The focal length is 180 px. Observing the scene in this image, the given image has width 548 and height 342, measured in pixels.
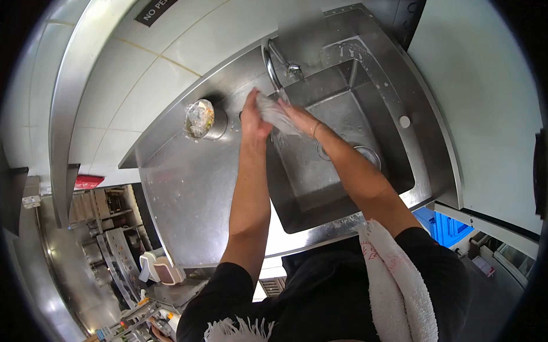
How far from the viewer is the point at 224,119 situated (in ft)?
2.222

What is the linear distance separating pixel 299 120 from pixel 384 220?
1.080 feet

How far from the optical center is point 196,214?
2.506 ft

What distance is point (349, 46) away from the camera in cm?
51.2

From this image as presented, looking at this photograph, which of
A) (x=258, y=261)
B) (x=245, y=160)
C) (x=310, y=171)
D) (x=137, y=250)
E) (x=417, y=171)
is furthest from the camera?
(x=137, y=250)

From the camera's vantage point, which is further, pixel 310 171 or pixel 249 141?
pixel 310 171

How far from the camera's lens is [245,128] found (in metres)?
0.438

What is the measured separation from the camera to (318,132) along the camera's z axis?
45.9cm

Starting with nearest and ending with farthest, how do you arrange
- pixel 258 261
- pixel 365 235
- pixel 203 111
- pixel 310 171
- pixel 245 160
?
pixel 365 235
pixel 258 261
pixel 245 160
pixel 203 111
pixel 310 171

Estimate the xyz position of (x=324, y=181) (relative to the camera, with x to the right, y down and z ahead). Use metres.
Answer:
(0.255, 0.055, 0.889)

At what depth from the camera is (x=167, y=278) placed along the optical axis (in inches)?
47.98

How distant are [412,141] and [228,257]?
2.128 feet

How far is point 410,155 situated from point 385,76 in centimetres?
28.8

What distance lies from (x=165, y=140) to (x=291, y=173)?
68.1 centimetres

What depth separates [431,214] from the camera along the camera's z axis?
671 mm

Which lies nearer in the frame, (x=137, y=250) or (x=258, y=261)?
(x=258, y=261)

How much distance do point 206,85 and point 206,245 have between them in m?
0.699

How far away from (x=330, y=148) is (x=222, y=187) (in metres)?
0.465

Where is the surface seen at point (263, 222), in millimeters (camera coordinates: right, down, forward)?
(-24, 119, 408)

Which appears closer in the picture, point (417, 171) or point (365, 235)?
point (365, 235)

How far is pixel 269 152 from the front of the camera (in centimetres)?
91.0

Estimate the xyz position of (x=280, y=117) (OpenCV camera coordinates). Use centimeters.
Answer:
(1.9, -14.8, 48.3)

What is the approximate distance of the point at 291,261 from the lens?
654mm
